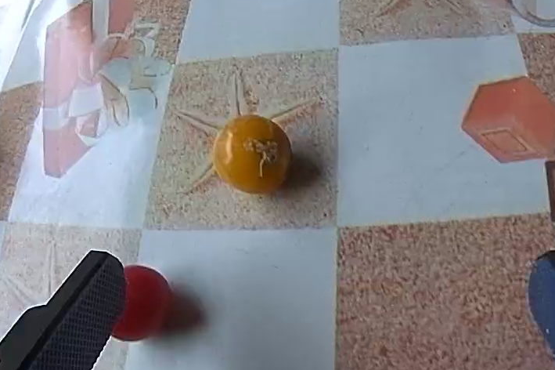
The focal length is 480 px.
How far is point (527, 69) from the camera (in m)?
0.153
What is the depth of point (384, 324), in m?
0.120
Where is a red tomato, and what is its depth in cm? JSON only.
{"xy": [140, 301], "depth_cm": 11.8}
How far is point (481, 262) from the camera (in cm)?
12.4
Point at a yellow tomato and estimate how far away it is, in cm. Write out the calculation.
Location: (252, 152)
Opposite edges: (213, 143), (291, 165)
Span in the image = sqrt((291 - 213)^2 + (165 - 143)^2) = 81 px
Actual span: about 2.3 cm
Distance from the camera = focal length * actual span / span in the image = 480 * 2.3 / 81 = 13.6 cm
